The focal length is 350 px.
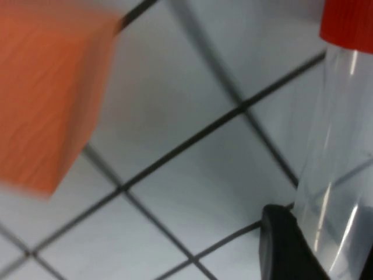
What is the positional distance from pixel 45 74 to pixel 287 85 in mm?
65

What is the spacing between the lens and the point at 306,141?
4.28 inches

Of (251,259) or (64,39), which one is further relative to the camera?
(251,259)

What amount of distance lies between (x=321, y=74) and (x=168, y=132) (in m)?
0.047

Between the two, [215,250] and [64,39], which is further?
[215,250]

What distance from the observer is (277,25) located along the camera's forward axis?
0.309 feet

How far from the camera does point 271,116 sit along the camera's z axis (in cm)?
10.6

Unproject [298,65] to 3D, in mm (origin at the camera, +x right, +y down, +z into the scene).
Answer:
(31, -22, 99)

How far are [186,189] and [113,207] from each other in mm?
27

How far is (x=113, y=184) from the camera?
11.9 cm

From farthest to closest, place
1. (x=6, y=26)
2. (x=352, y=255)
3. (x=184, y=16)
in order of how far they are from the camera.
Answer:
(x=352, y=255), (x=184, y=16), (x=6, y=26)

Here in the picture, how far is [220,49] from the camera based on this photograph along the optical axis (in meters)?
0.098

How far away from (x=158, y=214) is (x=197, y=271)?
0.029 meters

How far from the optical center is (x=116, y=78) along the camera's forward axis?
0.103 metres

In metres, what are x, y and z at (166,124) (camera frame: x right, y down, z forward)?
(-0.006, -0.006, 0.108)

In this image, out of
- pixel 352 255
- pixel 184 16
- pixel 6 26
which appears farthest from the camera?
pixel 352 255

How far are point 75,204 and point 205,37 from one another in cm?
7.2

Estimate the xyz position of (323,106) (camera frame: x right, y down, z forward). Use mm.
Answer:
(39, -11, 102)

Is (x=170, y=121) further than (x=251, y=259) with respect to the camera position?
No

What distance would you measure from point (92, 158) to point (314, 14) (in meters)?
0.078

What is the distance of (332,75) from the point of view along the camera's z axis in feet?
0.319

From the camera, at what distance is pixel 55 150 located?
0.248 ft

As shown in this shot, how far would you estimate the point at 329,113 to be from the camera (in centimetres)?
10.1
